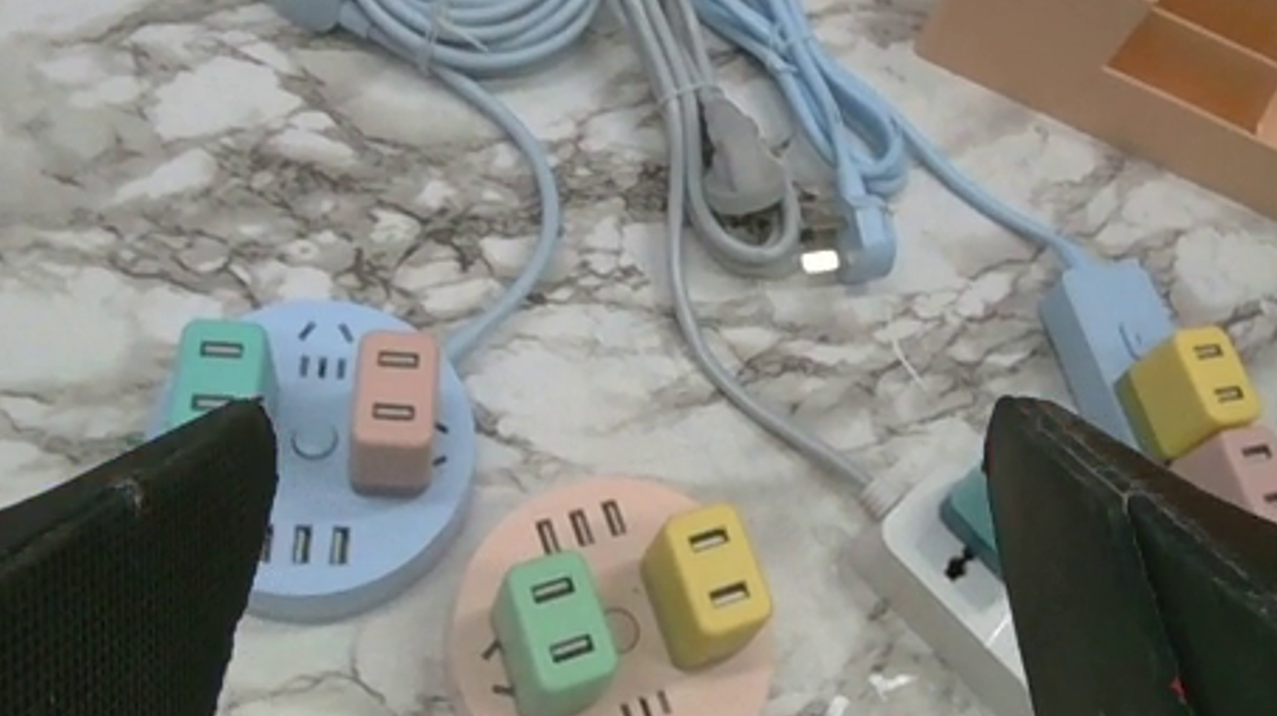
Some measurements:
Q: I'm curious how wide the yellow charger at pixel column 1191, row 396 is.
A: 2 inches
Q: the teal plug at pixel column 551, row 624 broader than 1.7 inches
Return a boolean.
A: false
